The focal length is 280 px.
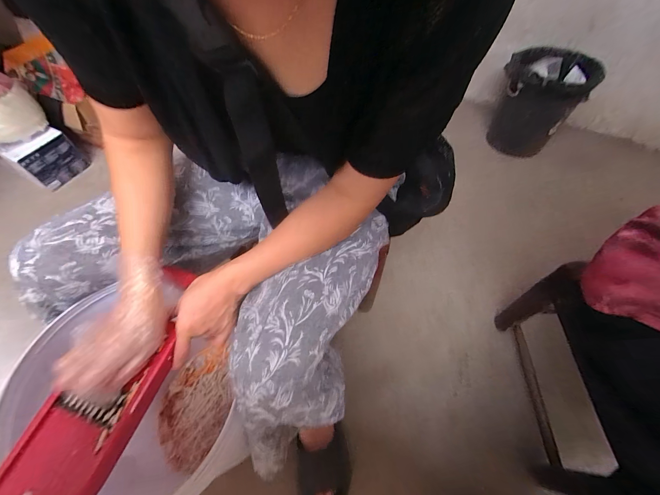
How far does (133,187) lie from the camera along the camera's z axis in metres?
0.34

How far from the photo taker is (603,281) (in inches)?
14.96

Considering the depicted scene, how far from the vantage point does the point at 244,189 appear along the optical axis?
0.45 meters

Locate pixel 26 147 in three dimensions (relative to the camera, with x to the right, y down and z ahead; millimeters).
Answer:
(-962, -318, 892)

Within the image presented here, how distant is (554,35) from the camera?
96.6 cm

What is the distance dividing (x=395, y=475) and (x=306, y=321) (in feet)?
1.60

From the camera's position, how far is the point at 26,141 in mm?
892

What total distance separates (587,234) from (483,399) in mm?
624

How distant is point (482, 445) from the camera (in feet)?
1.92

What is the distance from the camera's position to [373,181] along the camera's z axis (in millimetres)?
311

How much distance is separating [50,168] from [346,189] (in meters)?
1.14

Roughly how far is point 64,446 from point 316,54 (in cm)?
46.5

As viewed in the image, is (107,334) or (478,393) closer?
(107,334)

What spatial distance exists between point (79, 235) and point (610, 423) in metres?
0.77

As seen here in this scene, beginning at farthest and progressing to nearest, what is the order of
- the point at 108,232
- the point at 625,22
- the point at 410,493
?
the point at 625,22 → the point at 410,493 → the point at 108,232

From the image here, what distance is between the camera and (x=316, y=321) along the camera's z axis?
12.84 inches

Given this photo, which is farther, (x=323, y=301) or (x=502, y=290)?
(x=502, y=290)

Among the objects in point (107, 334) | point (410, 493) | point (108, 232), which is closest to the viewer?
point (107, 334)

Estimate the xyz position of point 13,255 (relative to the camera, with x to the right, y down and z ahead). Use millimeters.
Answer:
(-403, 10, 358)

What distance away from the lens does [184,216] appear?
1.445 ft

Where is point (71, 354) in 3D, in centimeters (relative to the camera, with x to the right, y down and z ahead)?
(-27.9, 11.6, 30.3)

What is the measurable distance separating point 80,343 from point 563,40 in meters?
1.48

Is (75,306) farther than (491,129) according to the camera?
No
